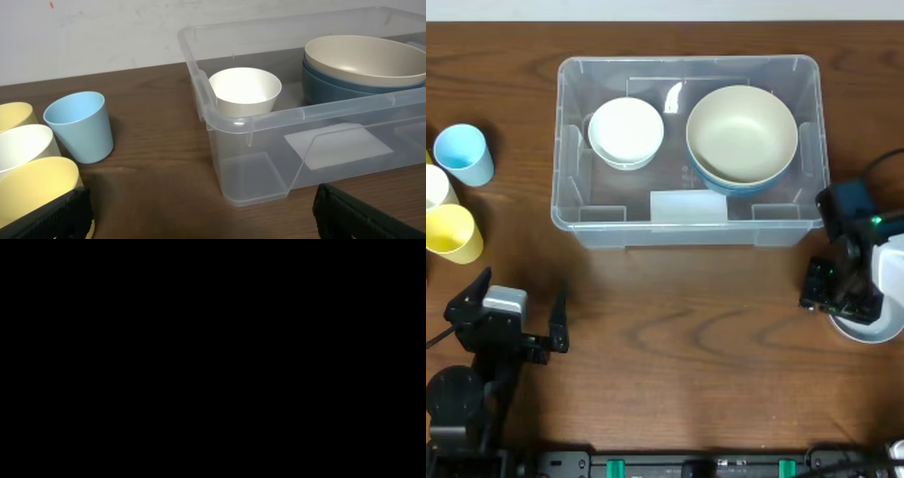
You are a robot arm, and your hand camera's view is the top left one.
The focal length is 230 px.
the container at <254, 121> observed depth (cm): 18.1
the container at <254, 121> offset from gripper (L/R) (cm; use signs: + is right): 4.4
